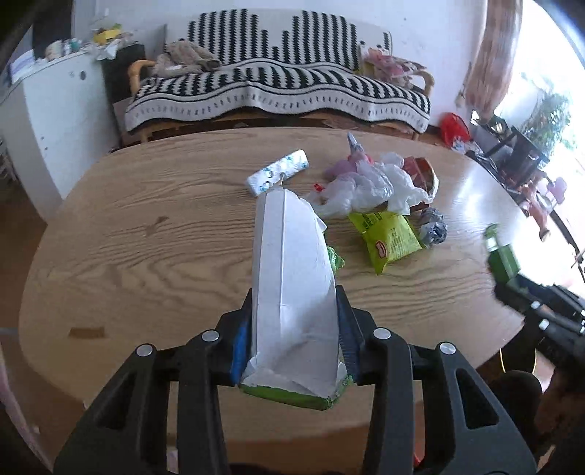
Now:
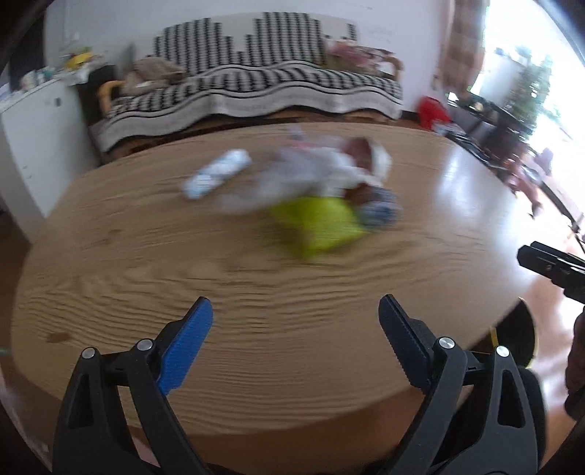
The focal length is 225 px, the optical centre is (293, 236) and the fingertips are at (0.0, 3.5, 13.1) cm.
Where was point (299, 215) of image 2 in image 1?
[377, 228]
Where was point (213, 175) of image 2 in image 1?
[275, 173]
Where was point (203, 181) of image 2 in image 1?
[267, 178]
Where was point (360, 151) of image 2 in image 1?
[415, 170]
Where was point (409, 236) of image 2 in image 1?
[453, 254]
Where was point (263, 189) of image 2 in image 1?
[338, 198]
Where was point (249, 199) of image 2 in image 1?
[323, 205]
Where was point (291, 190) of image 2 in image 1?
[366, 202]
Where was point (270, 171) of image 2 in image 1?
[345, 180]
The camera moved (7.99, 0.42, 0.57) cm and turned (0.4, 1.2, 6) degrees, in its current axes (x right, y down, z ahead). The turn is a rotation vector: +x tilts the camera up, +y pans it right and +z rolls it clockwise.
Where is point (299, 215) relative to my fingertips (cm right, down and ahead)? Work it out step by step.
Match in image 1: (377, 228)
Lens distortion: small
With the camera's turn undone = (377, 228) rotated by (-0.4, -1.2, -6) degrees = (370, 221)
Disparity in x = 370 - 299 = 71 px
Pixels from centre = 370 - 293 = 77 px
Depth = (focal length × move right - pixels from centre × move ahead) / disparity = (225 × 7.99 - 77 × 0.57) / 71 = (1797.75 - 43.89) / 71 = 1753.86 / 71 = 24.7 cm
Right of the camera = (x - centre x) × depth / focal length = (299 - 293) × 24.7 / 225 = 0.7 cm
Down from the camera = (y - centre y) × depth / focal length = (215 - 236) × 24.7 / 225 = -2.3 cm
Offset = (right, down, depth) - fingertips = (0.7, -2.3, 24.7) - (0.0, 3.5, 13.1) = (0.7, -5.8, 11.6) cm
Between the fingers? no
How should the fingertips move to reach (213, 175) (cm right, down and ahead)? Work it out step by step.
Match in image 1: (275, 173)
Lens distortion: too large to triangulate
Estimated depth ≈ 31.8 cm
Right of the camera ≈ -12.1 cm
Down from the camera ≈ -9.3 cm
Offset = (right, down, depth) - fingertips = (-12.1, -9.3, 31.8) - (0.0, 3.5, 13.1) = (-12.1, -12.8, 18.7) cm
Between the fingers? no
